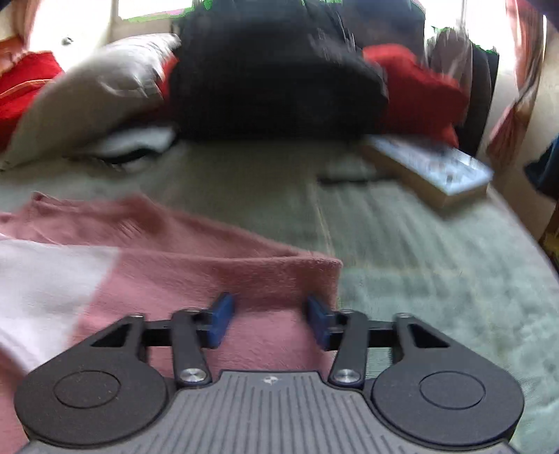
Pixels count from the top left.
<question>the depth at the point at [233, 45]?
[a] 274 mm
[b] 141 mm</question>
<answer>[a]</answer>
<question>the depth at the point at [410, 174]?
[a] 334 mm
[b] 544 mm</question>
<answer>[a]</answer>
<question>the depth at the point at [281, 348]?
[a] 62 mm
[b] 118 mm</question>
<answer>[b]</answer>
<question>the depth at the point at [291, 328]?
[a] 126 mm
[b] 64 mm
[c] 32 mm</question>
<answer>[a]</answer>
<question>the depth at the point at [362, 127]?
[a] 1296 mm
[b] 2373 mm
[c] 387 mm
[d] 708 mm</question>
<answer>[c]</answer>
